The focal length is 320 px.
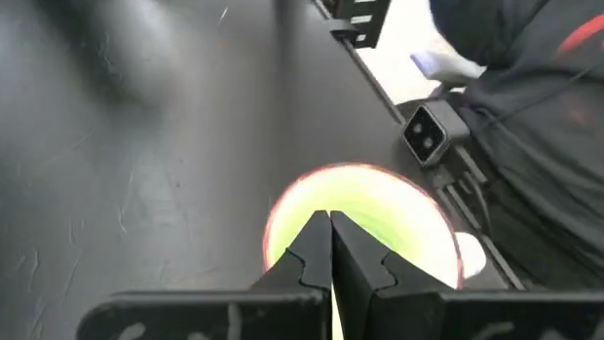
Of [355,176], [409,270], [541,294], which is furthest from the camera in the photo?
[355,176]

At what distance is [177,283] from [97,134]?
16.9 centimetres

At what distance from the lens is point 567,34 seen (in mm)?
521

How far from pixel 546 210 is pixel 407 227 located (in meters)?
0.53

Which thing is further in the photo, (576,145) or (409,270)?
(576,145)

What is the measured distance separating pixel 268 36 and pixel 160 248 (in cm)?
29.5

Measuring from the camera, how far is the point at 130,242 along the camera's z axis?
0.24 m

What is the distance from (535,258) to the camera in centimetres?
52.9

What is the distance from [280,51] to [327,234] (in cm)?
35.0

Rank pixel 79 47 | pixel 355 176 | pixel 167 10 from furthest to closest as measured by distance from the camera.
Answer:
pixel 167 10
pixel 79 47
pixel 355 176

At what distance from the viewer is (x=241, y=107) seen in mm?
330

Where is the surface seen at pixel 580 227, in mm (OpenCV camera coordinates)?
(448, 92, 503)

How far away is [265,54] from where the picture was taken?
15.22 inches

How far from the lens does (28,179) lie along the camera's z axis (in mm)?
262

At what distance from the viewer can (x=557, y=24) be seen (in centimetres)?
54.1

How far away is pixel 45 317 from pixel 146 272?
65mm

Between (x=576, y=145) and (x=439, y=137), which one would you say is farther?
(x=576, y=145)

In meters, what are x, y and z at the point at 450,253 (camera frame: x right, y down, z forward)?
(0.066, 0.037, 0.139)

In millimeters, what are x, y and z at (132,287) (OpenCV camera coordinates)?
(-120, 84, 220)

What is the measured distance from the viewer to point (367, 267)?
67 mm

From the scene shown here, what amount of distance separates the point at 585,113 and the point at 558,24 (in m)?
0.17

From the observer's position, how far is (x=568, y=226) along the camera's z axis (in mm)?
512

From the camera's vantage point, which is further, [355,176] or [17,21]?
[17,21]
